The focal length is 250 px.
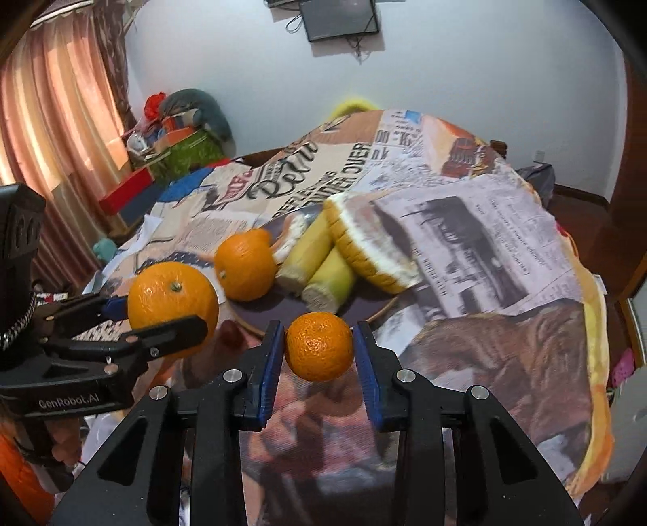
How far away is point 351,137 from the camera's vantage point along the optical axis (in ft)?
1.793

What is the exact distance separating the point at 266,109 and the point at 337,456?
1735mm

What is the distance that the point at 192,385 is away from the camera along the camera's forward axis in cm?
17.7

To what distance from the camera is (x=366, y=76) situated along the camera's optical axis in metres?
1.090

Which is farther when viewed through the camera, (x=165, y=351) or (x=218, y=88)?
(x=218, y=88)

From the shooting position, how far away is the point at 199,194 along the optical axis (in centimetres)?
46.7

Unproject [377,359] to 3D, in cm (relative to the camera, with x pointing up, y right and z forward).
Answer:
(-3.5, 2.3, 8.9)

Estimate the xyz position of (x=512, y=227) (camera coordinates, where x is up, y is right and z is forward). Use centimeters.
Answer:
(5.4, 25.5, 24.8)

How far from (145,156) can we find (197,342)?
5.975 feet

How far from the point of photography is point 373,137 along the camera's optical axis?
1.742 ft

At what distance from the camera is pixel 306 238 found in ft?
0.796

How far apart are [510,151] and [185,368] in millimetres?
1845

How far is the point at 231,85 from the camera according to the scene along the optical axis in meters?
1.264

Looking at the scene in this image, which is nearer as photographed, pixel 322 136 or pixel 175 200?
pixel 322 136

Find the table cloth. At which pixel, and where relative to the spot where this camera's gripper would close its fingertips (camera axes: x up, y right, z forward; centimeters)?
(506, 336), offset (-2.2, 16.4, 3.6)

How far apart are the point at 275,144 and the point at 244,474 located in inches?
69.32

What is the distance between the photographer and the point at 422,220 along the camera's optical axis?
27.2 centimetres

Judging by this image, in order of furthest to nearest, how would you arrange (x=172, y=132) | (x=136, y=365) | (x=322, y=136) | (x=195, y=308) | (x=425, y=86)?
(x=172, y=132) > (x=425, y=86) > (x=322, y=136) > (x=195, y=308) > (x=136, y=365)
